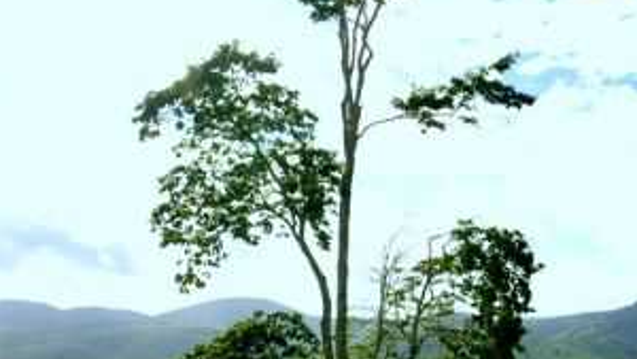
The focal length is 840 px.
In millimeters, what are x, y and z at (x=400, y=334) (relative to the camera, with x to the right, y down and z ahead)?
(2108, 4025, 21537)

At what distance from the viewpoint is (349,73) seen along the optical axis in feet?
74.7

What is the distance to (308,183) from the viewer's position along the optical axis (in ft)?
70.8

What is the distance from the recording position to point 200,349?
20.3 metres

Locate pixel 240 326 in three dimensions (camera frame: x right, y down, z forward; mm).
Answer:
(-1905, 3602, 20317)

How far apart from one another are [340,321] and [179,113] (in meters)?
6.84

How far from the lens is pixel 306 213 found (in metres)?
21.8

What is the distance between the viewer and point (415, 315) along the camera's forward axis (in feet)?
70.5

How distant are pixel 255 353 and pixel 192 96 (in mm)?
6777

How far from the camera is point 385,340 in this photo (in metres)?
22.0

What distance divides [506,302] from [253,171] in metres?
7.15

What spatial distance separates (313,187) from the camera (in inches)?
849

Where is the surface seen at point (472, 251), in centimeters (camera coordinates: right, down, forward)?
(366, 175, 2010)

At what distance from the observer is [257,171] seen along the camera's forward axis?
21796mm

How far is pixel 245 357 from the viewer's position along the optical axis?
1994 centimetres
